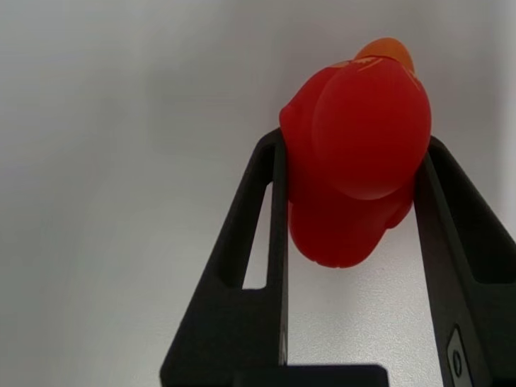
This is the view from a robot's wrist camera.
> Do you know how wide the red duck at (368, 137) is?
Roughly 3.3 centimeters
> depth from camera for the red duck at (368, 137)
Roughly 10.0 centimeters
